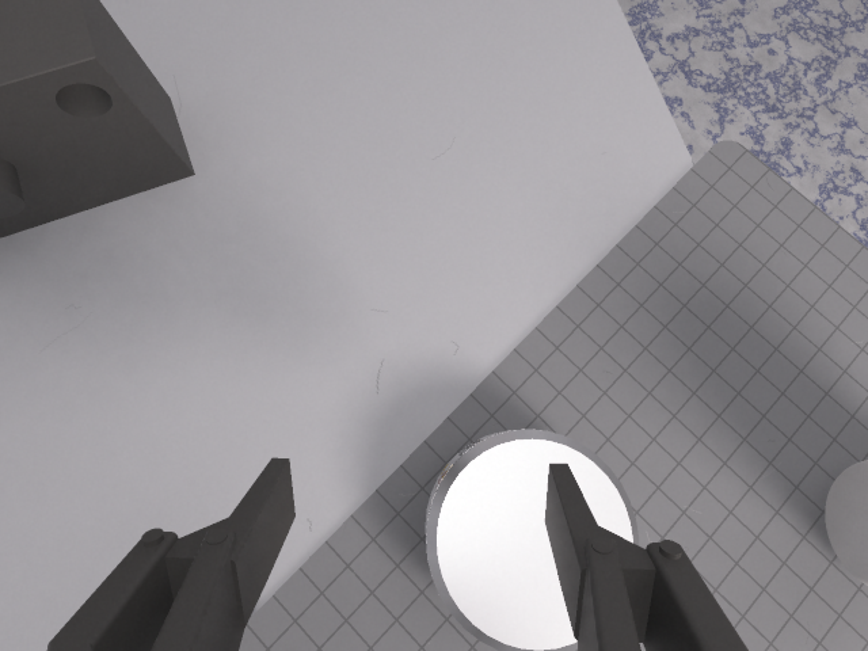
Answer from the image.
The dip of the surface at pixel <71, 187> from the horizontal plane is 90 deg.
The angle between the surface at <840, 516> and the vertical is 3 deg.
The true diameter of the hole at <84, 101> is 0.7 inches.
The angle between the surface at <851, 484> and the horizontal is 87 deg.
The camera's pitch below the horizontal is 77 deg.
